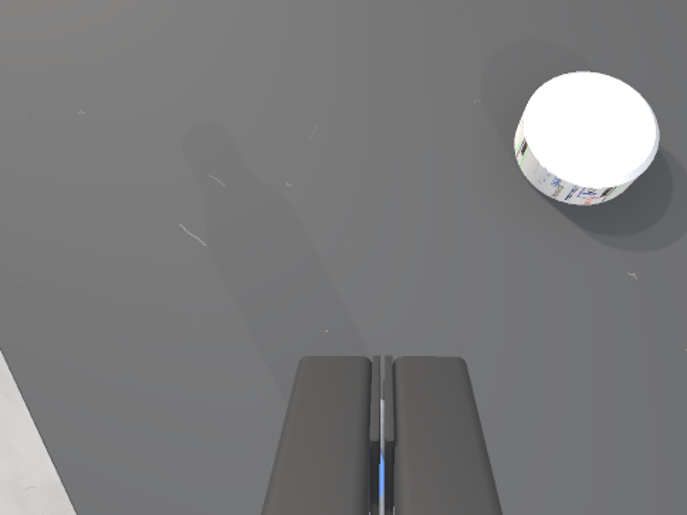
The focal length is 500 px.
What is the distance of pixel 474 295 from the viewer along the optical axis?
0.316m

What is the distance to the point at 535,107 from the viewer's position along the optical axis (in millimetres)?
312

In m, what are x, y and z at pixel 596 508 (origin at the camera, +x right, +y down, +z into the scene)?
(0.141, 0.139, 0.274)

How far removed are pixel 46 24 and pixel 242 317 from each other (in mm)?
297

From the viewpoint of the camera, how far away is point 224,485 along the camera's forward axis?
300 mm

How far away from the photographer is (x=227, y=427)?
12.16 inches

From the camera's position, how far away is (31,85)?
15.69 inches

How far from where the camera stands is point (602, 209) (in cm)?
32.3

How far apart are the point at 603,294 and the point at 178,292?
273 mm

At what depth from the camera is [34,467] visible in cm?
50.6

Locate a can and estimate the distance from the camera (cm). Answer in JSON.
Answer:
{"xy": [585, 138], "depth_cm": 30.2}

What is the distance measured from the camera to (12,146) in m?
0.384

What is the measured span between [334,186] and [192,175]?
0.101m

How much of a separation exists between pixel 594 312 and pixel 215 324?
23.9 centimetres

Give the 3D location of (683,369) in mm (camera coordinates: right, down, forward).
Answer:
(204, 67, 290)
